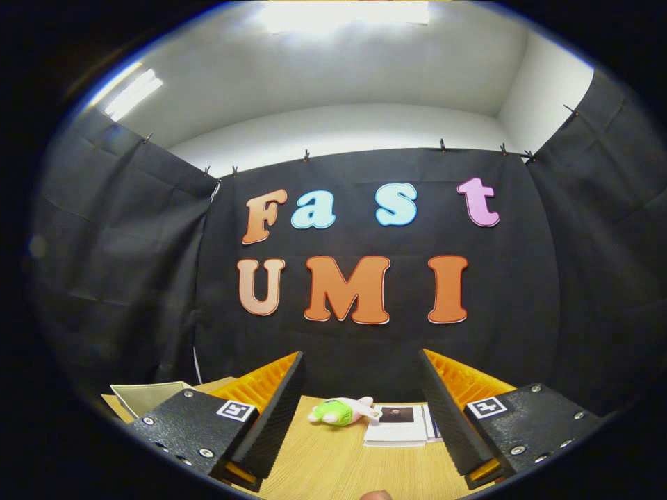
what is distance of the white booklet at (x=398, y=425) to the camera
424 millimeters
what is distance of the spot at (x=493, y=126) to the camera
1484 millimeters
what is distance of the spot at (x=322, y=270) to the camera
990 millimeters
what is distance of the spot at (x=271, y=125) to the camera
2018 millimeters
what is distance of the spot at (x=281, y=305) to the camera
1000 millimeters
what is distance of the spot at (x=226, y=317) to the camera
1077 millimeters
